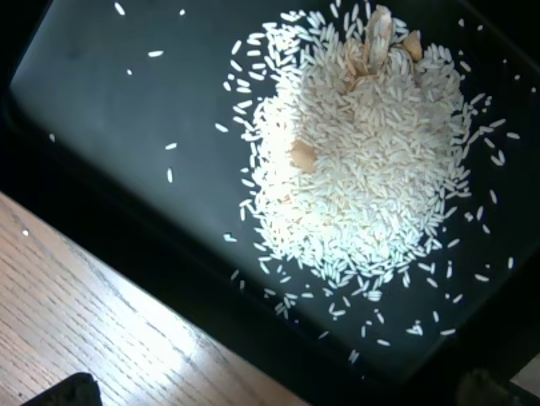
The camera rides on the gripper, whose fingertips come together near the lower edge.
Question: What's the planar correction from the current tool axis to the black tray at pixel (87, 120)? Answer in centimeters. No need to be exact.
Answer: It's 9 cm to the left and 3 cm up in the gripper's frame.

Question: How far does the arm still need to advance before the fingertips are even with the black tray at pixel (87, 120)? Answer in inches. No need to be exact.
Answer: Estimated 5 in.

